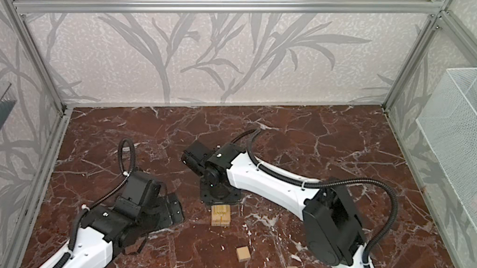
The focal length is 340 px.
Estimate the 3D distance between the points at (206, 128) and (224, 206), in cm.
34.1
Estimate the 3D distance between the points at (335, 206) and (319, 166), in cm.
47.7
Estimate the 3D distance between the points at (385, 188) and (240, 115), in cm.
72.2
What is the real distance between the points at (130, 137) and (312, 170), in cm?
60.1
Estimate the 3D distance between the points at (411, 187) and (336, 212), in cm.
58.1
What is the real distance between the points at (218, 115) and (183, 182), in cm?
29.6
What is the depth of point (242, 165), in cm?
66.7
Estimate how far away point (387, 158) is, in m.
1.10
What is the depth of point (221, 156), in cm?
70.2
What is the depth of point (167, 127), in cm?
118.1
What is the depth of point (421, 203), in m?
1.00
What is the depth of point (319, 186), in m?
0.58
